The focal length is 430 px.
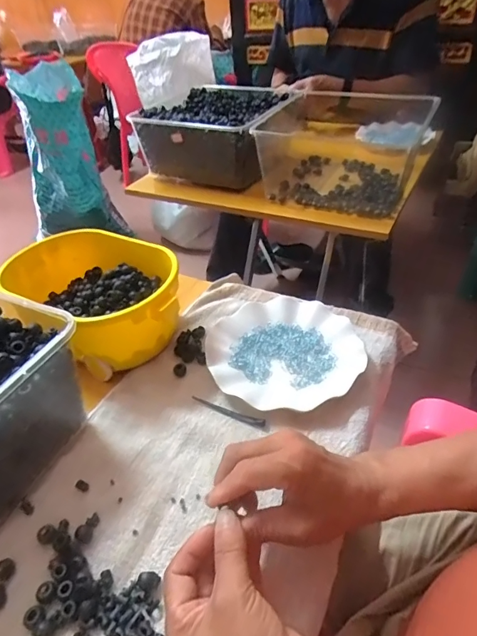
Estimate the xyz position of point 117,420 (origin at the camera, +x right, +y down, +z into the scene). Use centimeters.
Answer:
(-13.4, 11.3, 47.9)

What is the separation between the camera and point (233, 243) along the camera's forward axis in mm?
1346

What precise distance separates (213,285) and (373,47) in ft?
3.199

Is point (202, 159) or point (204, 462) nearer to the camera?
point (204, 462)

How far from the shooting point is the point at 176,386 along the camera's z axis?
514mm

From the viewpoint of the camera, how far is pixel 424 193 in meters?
1.710

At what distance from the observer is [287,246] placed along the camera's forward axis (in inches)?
57.07

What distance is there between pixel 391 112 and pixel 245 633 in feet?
4.165

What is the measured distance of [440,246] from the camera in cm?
201.2

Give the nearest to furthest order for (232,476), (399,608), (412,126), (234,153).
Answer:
(232,476) → (399,608) → (234,153) → (412,126)

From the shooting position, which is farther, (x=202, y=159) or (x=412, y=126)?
(x=412, y=126)

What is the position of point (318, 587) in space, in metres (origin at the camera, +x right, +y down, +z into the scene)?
(0.066, 0.222, 0.357)

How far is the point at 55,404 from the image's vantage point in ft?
1.546

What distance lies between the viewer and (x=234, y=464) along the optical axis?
339 millimetres

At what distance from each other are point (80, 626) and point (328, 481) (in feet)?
0.727

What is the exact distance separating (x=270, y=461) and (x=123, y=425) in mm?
218

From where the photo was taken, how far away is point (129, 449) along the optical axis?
0.456m

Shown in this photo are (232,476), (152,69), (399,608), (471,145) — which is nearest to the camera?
(232,476)

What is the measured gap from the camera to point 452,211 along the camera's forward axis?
177.3cm

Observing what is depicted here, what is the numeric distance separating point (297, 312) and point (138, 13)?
5.883 ft

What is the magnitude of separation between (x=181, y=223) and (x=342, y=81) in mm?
757

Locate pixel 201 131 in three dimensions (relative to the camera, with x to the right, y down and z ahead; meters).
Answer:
(-0.074, -0.371, 0.860)

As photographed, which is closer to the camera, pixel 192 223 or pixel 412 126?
pixel 412 126
